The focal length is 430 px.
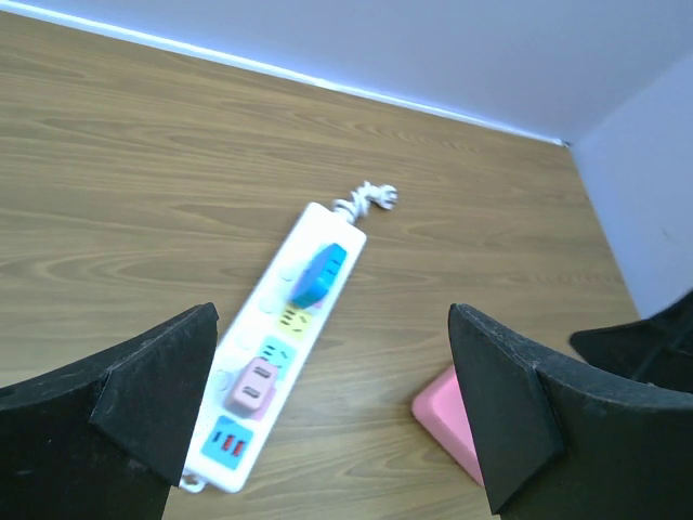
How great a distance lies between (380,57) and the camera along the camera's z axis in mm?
617

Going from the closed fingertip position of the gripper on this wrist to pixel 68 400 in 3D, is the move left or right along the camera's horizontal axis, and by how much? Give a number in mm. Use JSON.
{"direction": "left", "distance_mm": 43}

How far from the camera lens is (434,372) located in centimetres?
50.0

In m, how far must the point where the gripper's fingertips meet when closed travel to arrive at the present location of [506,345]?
0.065

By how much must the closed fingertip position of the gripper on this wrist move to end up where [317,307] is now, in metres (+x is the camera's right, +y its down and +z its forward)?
(-0.027, 0.026, 0.290)

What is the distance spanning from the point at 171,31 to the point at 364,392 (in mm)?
502

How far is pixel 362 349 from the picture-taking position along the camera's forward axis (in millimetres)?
475

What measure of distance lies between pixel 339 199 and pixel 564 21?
1.398ft

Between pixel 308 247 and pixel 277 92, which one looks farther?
pixel 277 92

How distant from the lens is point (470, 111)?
74.7 centimetres

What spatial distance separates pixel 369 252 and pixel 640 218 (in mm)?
550

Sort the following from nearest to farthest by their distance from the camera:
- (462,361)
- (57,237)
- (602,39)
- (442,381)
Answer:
(462,361) → (57,237) → (442,381) → (602,39)

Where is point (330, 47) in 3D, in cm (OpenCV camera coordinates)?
(-2.6, -30.5, 58.8)

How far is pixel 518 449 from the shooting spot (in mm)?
92

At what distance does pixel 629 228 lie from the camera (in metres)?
0.772

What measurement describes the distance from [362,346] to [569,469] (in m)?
0.409

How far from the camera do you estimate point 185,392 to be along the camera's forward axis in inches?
4.85

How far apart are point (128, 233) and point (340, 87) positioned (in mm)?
388

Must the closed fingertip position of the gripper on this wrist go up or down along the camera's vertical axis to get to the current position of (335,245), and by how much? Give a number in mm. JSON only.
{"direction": "up", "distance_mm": 36}

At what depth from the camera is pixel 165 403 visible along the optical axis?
0.359 feet

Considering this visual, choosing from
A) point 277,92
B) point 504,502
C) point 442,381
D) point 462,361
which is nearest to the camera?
point 504,502

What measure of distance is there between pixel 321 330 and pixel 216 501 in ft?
0.611

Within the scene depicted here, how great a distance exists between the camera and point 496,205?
26.81 inches

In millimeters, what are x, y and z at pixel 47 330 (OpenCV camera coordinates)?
(-257, 55, 357)

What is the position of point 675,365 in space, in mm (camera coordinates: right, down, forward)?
(230, 70, 295)

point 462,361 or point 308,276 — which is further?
point 308,276

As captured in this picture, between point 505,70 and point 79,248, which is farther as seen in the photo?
point 505,70
